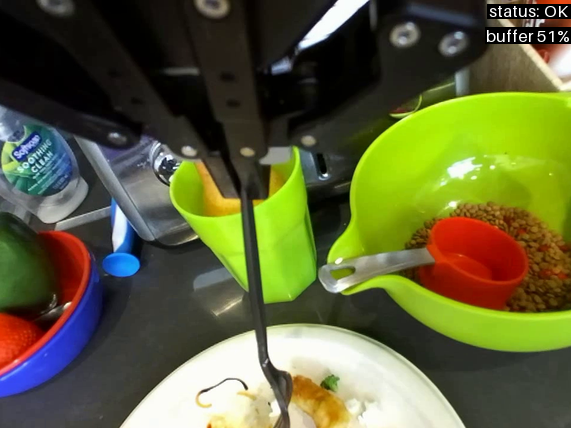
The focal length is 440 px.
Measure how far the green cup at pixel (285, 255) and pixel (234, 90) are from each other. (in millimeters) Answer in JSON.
{"result_mm": 209}
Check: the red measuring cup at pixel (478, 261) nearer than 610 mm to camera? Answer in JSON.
{"result": true}
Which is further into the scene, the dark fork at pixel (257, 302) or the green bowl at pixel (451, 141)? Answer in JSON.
{"result": "green bowl"}
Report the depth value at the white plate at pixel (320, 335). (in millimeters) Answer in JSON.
{"result_mm": 283}
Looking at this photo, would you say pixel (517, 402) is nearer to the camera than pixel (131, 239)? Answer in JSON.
{"result": true}
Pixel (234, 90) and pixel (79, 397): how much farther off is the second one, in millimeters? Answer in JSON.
{"result_mm": 231}
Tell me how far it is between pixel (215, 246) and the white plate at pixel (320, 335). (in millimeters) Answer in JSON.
{"result_mm": 89}
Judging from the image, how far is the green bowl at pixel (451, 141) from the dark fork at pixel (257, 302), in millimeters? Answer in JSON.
{"result_mm": 212}
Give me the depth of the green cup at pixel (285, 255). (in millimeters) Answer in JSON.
{"result_mm": 295}
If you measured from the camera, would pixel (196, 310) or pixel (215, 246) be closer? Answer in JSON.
{"result": "pixel (215, 246)"}
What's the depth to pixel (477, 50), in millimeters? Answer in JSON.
{"result_mm": 84}
